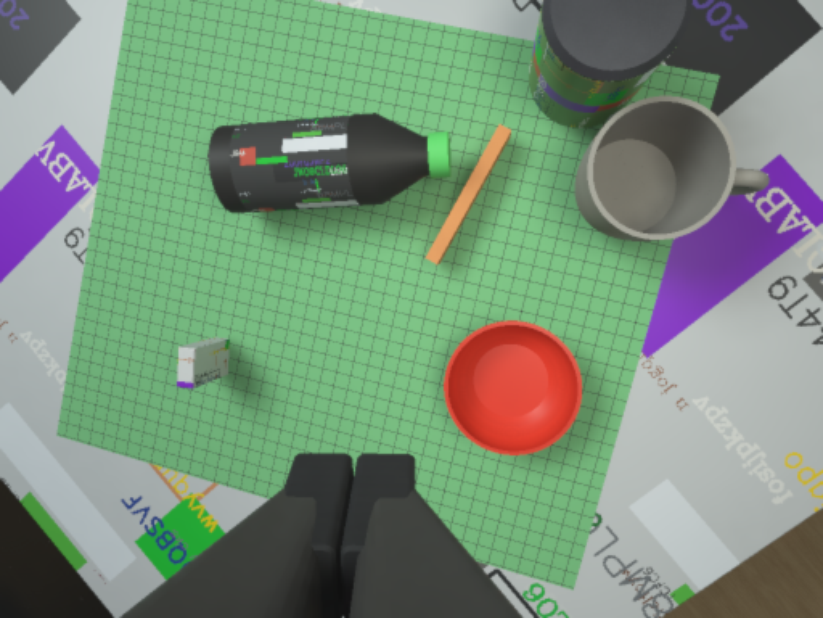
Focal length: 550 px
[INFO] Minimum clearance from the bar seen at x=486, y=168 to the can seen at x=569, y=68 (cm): 2.7 centimeters
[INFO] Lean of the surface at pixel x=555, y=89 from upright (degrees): 0 degrees
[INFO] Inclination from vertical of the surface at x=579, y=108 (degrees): 0 degrees
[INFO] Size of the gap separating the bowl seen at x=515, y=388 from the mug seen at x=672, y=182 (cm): 7.4 centimeters
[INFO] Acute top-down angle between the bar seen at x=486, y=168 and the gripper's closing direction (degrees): 61 degrees
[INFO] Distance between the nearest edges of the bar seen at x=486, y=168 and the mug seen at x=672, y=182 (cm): 5.1 centimeters
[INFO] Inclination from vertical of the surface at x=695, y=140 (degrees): 2 degrees
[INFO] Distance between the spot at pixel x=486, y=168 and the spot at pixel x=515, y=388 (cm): 15.9 centimeters
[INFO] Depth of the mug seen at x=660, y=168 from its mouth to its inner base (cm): 7.7 centimeters
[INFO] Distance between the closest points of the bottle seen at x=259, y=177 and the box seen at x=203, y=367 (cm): 9.8 centimeters
